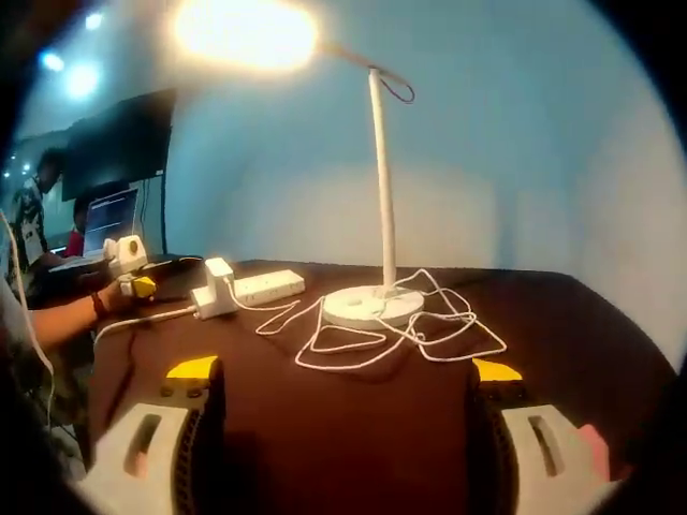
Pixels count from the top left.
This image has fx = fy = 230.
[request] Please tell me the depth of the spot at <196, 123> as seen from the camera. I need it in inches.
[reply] 51.0 inches
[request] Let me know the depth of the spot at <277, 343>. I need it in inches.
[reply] 8.6 inches
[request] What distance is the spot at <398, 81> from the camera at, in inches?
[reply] 11.5 inches
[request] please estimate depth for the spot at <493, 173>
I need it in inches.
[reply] 17.6 inches
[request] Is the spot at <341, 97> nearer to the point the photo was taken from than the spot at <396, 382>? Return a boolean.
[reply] false
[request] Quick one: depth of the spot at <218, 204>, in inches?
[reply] 44.4 inches
